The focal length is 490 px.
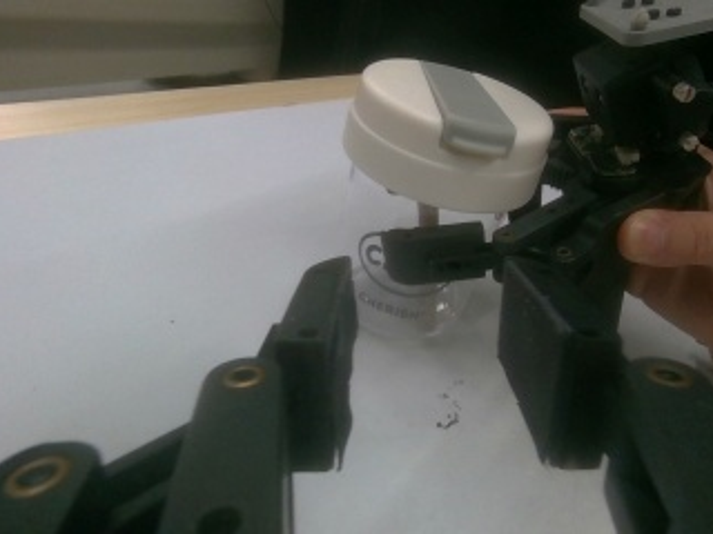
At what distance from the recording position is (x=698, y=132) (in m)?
0.153

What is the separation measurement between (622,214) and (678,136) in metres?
0.031

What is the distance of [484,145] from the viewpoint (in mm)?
159

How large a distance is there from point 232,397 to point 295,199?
266 mm

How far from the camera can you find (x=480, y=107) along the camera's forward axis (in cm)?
17.3

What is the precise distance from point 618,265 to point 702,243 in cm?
2.7

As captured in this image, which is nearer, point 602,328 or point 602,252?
point 602,328

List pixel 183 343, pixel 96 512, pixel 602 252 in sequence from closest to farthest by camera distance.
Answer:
pixel 96 512
pixel 602 252
pixel 183 343

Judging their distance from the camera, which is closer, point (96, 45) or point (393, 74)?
point (393, 74)

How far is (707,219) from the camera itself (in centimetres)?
16.1

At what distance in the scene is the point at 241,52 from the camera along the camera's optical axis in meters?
1.710

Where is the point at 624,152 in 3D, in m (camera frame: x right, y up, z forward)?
(0.101, 0.043, 0.176)

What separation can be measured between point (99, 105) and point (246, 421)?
1.475 ft

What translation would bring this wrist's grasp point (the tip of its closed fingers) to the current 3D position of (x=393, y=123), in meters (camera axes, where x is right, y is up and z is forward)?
(-0.003, 0.057, 0.054)

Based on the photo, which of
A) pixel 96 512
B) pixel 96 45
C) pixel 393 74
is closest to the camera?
pixel 96 512

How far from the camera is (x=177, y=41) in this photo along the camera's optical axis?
153.6cm

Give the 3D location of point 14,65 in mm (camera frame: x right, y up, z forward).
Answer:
(-892, 527, 1303)

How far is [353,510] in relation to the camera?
0.172 m

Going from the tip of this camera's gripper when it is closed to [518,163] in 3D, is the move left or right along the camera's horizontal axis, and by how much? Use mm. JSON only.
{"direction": "right", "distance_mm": 42}

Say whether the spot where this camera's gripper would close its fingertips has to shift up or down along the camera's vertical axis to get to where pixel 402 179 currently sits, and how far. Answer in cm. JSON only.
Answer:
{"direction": "up", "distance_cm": 3.9}

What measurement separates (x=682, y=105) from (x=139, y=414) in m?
0.218

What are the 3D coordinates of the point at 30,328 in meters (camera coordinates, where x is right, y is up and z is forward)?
(-0.136, -0.026, 0.208)

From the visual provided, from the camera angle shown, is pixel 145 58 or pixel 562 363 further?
pixel 145 58

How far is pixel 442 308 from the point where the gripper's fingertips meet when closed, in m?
0.116

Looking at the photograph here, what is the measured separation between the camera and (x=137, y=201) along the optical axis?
292 mm

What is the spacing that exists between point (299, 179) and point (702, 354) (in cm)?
28.3

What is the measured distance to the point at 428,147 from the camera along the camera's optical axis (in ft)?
0.538
